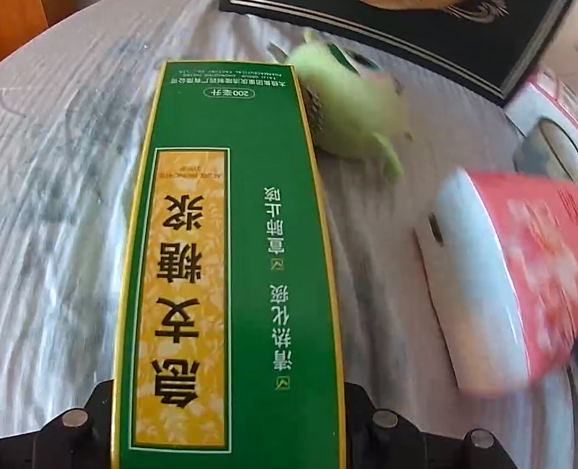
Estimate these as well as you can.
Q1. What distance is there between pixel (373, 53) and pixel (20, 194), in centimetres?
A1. 26.5 centimetres

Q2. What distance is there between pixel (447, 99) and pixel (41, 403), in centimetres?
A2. 31.4 centimetres

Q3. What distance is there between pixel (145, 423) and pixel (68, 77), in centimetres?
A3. 21.7 centimetres

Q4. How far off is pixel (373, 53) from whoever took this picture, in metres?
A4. 0.249 metres

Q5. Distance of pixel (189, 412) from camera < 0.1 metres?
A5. yes

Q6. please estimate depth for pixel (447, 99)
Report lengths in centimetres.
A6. 24.2 centimetres

